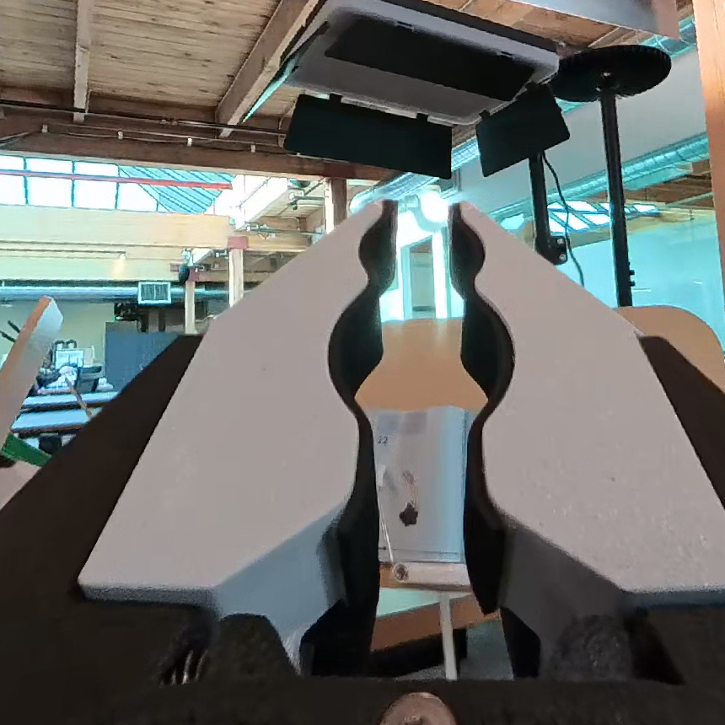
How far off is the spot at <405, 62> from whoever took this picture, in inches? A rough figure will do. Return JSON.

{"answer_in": 27}

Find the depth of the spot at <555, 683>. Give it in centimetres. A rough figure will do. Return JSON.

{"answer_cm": 6}

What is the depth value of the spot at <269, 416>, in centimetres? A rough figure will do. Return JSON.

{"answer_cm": 9}

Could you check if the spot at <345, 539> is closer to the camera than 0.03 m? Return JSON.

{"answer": false}

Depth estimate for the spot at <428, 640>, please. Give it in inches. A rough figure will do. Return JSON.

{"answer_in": 32}

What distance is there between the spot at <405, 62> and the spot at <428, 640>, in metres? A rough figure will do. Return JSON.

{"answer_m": 0.64}

